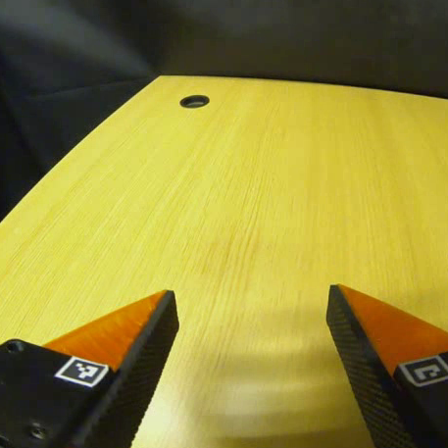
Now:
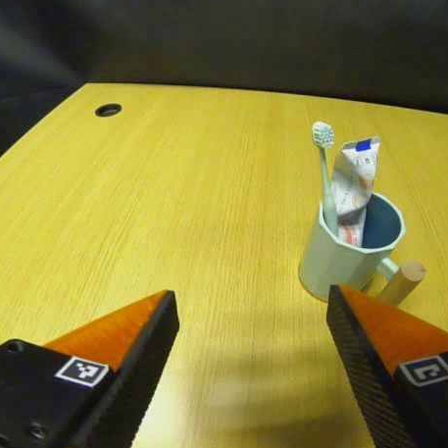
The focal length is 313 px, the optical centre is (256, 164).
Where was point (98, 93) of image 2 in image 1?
[178, 85]
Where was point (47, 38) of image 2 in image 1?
[118, 24]
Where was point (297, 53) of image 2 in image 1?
[391, 48]
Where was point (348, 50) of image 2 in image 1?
[439, 47]
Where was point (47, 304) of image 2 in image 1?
hidden
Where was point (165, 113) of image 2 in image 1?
[260, 105]
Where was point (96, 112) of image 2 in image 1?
[181, 103]
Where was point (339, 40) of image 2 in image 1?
[431, 36]
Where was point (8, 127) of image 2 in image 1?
[68, 120]
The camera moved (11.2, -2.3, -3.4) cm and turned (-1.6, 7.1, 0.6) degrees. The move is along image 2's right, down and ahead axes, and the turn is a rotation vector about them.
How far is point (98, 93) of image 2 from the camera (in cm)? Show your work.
Same point in image 1: (178, 85)
Lens distortion: too large to triangulate
Depth ~ 63.2 cm
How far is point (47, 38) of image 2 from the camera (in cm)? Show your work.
Same point in image 1: (118, 24)
Lens distortion: too large to triangulate
Depth ~ 53.9 cm
